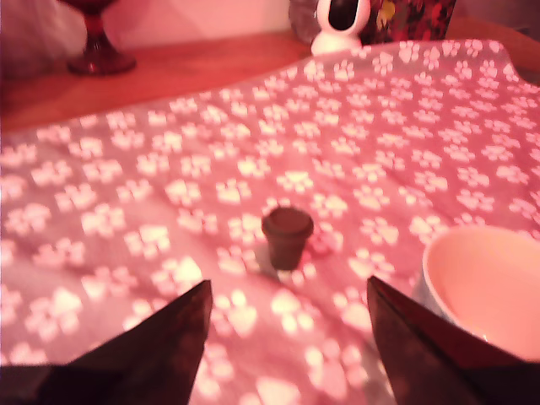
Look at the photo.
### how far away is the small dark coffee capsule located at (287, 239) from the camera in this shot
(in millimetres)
248

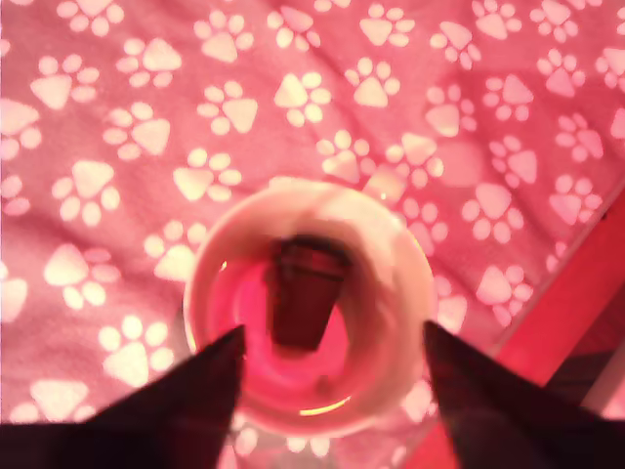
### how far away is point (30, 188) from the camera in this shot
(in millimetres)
215

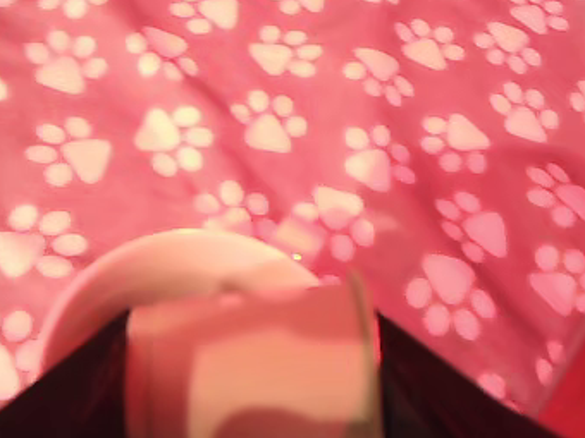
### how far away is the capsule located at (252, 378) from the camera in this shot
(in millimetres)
111

